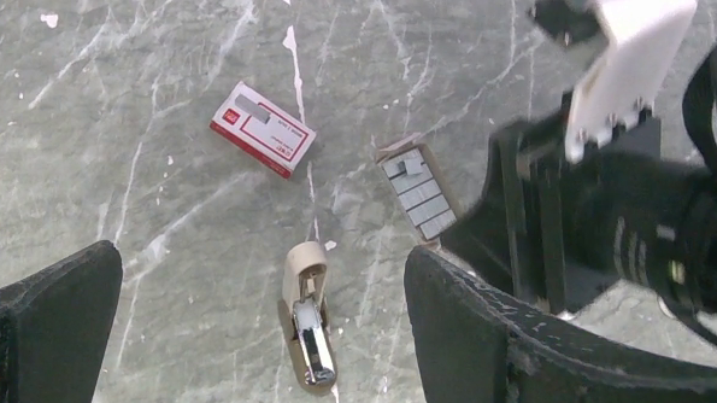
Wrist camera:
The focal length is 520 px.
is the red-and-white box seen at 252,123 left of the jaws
yes
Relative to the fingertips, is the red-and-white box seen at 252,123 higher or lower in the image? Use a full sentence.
The red-and-white box seen at 252,123 is higher in the image.
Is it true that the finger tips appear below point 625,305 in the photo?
No.
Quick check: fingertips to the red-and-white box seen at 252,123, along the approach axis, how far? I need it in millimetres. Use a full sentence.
The forward offset of the red-and-white box seen at 252,123 from the gripper's fingertips along the gripper's axis is 192 mm.
